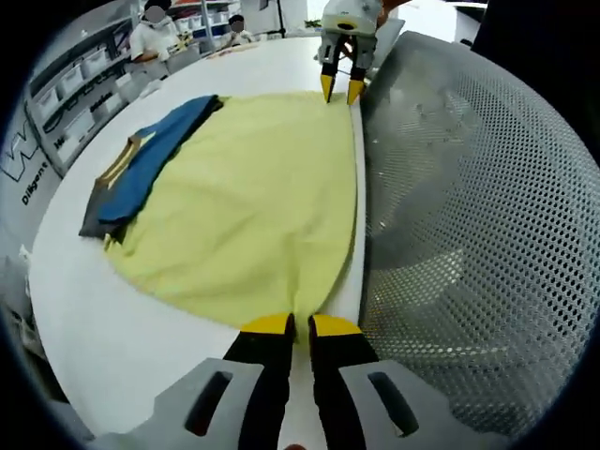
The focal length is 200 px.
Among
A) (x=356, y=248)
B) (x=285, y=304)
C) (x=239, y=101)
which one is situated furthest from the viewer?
(x=239, y=101)

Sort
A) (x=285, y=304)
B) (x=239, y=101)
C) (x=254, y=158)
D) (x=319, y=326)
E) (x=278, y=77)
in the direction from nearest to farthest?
(x=319, y=326), (x=285, y=304), (x=254, y=158), (x=239, y=101), (x=278, y=77)

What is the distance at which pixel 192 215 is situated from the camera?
0.549 feet

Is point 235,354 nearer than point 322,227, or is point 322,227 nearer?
point 235,354

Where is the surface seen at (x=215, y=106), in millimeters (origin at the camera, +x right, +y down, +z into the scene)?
(-162, -216, 292)

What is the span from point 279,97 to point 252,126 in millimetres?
107

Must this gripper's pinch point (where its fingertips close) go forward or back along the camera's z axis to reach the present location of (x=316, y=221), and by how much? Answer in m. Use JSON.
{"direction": "forward", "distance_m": 0.034}

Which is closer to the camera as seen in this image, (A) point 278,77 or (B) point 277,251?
(B) point 277,251

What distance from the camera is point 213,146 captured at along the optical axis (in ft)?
0.738

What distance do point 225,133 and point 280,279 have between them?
21.6 centimetres

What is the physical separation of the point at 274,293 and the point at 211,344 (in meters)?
0.060

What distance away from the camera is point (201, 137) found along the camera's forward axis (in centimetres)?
24.3

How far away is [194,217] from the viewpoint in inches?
6.53

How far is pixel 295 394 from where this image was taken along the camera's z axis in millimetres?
92

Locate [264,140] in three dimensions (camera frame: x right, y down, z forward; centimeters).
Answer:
(-4.7, -10.2, 22.2)

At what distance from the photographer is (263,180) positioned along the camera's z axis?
185 mm

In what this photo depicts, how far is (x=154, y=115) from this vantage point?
0.361 m

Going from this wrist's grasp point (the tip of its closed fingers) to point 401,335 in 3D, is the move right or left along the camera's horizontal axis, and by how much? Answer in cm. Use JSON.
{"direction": "right", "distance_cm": 6.1}

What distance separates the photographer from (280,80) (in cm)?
36.3

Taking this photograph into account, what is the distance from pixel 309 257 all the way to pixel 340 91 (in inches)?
12.79

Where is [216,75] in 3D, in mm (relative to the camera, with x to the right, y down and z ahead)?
(-301, -511, 491)

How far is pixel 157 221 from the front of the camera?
0.543 ft

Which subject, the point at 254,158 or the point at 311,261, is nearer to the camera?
the point at 311,261

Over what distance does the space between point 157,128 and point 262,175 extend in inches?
12.20

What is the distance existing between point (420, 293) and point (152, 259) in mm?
213

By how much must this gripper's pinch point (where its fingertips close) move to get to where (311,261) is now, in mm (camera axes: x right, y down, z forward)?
(8, -24, 17)

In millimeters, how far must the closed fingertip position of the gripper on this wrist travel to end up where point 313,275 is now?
21
